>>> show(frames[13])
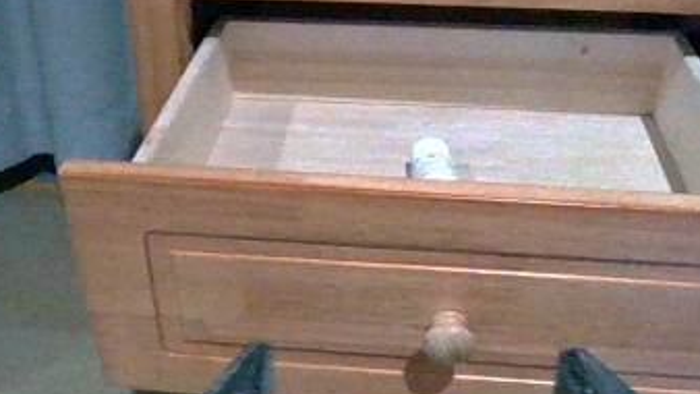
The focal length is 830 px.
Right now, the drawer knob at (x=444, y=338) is 0.274 m from the gripper tips.
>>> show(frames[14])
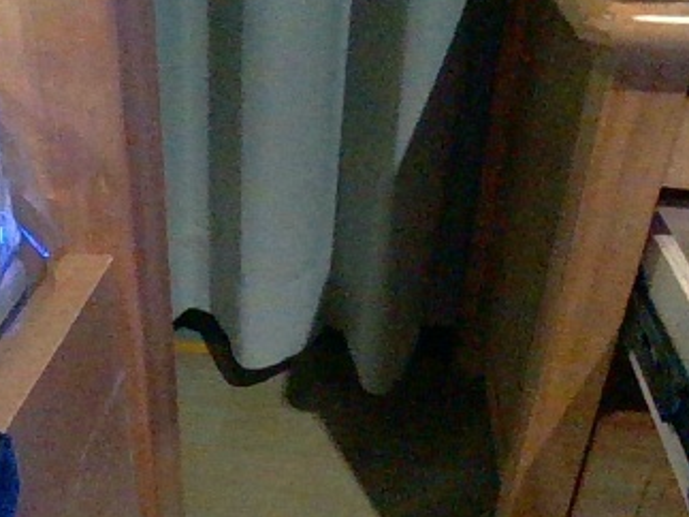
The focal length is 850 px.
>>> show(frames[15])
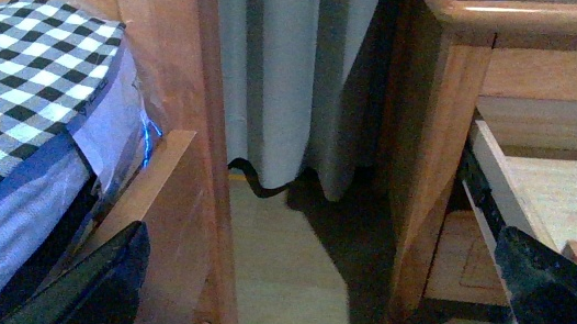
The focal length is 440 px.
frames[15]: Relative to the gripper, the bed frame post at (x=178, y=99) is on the left.
